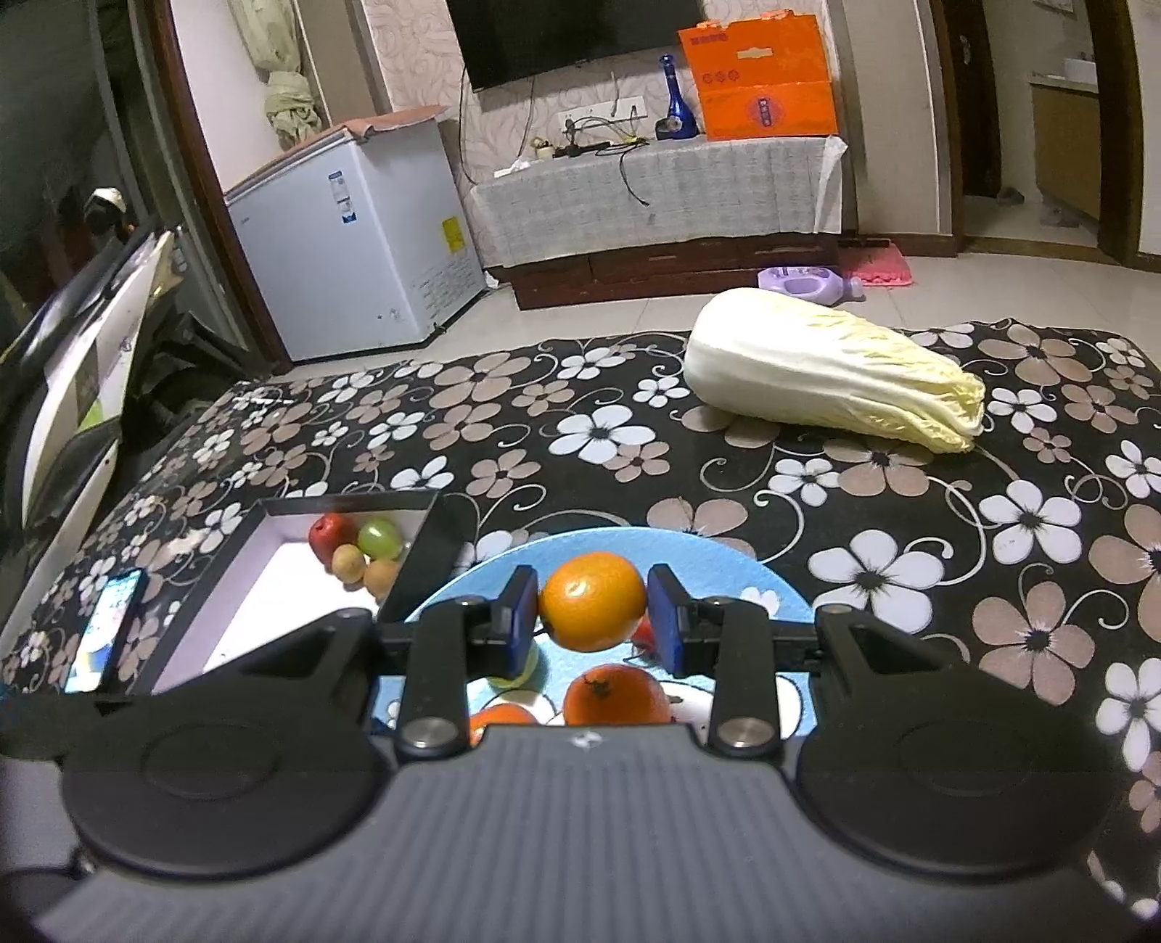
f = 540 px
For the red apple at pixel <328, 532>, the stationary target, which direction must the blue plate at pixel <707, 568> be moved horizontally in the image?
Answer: left
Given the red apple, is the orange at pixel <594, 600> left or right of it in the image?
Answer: right
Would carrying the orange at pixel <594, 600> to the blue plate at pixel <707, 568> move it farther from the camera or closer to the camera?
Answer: farther
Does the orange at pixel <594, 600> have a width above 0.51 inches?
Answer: yes
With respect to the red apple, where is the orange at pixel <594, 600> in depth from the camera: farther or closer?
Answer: closer
